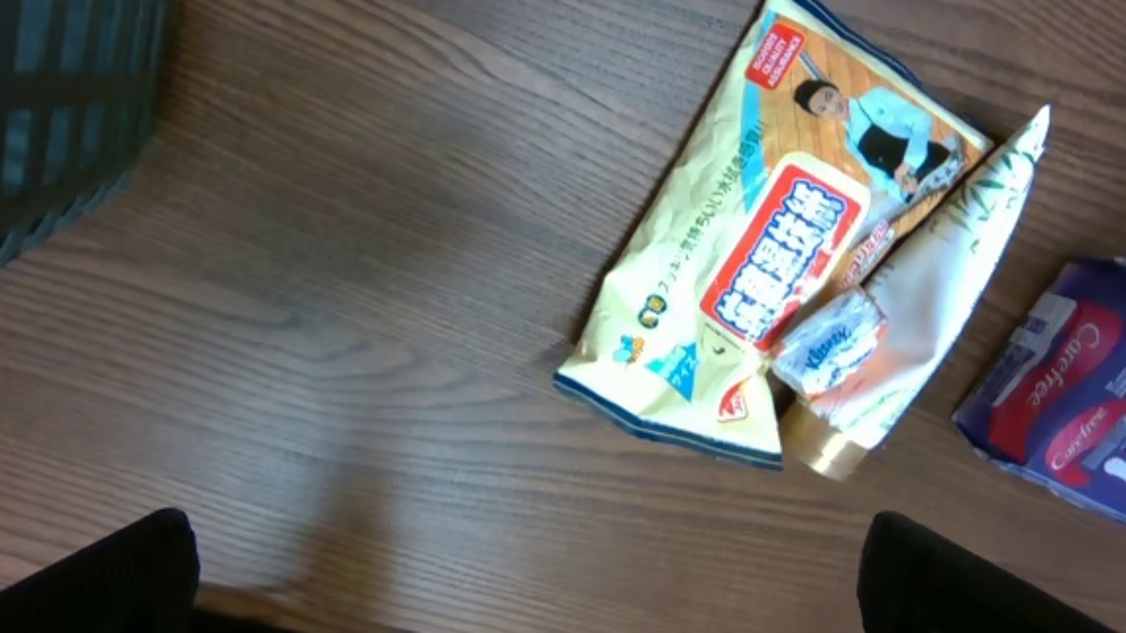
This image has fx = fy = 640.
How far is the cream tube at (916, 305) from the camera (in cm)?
33.5
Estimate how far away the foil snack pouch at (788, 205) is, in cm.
33.1
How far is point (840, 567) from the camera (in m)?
0.435
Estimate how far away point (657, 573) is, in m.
0.419
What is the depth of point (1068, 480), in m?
0.349
